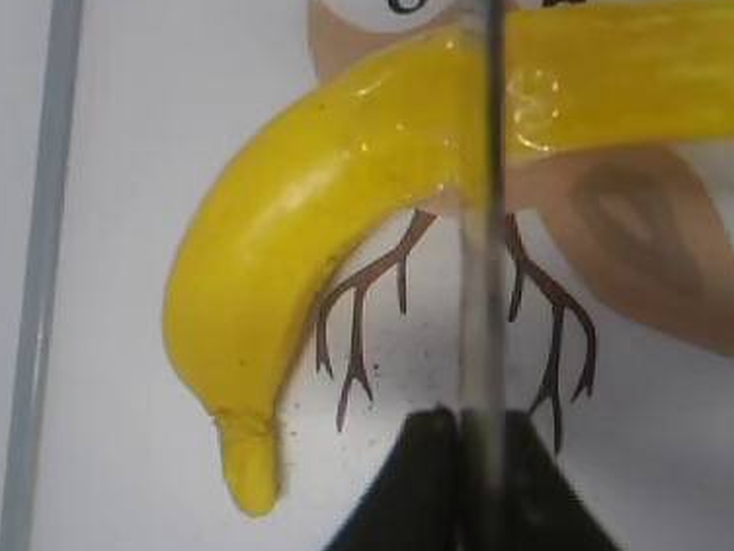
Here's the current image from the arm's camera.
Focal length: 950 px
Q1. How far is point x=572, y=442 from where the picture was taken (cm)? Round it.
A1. About 23 cm

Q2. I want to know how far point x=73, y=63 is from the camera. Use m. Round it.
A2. About 0.25 m

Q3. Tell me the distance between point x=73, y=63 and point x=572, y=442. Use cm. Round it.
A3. About 16 cm

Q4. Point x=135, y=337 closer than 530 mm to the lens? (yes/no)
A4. Yes

